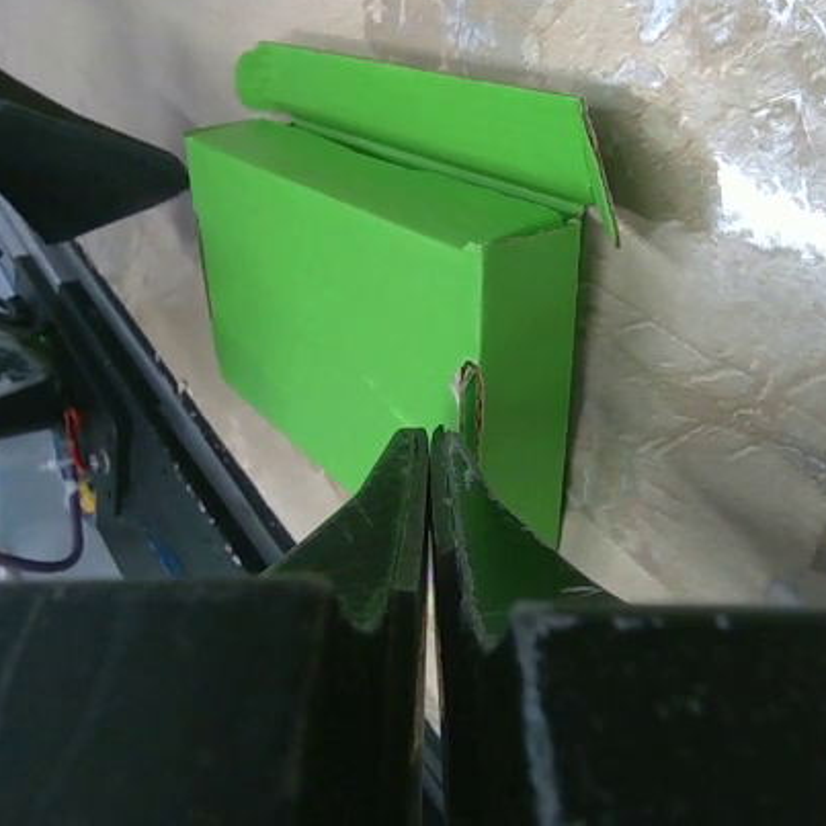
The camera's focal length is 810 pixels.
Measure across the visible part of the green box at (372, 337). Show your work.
Physical span ≈ 10.2 cm
Edge pixels: (344, 484), (423, 73)
Apparent span = √((423 - 344)² + (484 - 73)²) = 419 px
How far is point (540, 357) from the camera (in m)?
0.158
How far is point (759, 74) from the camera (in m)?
0.128
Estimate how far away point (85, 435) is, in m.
0.463
